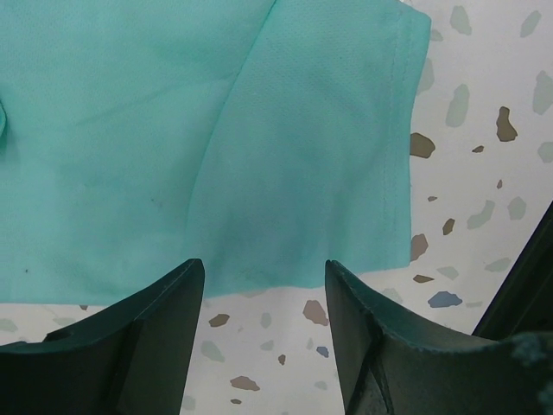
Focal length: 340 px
camera to the spot at (130,275) distance pls
Answer: 198 mm
camera to the spot at (219,273) distance pls
Answer: 200 mm
camera to the spot at (21,181) distance pls
Answer: 176 mm
camera to the spot at (359,147) distance pls
Answer: 176 mm
camera to the spot at (352,114) distance pls
Answer: 170 mm
camera to the spot at (163,69) distance pls
Answer: 160 mm
